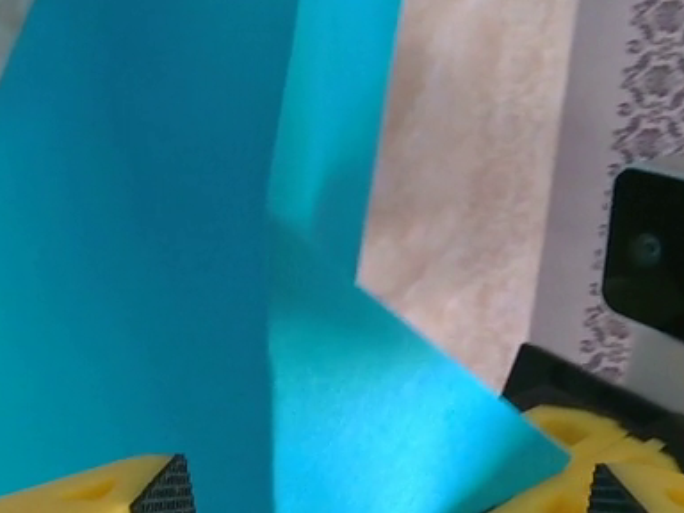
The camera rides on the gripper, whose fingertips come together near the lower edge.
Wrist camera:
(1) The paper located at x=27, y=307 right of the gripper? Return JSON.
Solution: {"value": false}
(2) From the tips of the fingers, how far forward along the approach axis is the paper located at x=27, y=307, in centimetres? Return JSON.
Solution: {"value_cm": 6}
